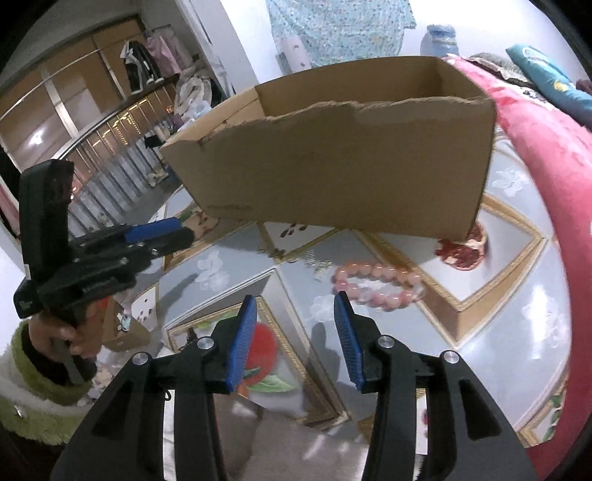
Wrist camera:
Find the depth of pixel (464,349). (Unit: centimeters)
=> Roughly 9.8cm from the viewpoint.
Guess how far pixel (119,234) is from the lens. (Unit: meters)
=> Estimated at 0.172m.
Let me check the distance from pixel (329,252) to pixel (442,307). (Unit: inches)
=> Somewhere around 3.9in.
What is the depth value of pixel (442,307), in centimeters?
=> Looks like 12.1cm.
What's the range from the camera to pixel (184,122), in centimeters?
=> It's roughly 146.1cm from the lens.
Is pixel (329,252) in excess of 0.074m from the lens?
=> yes
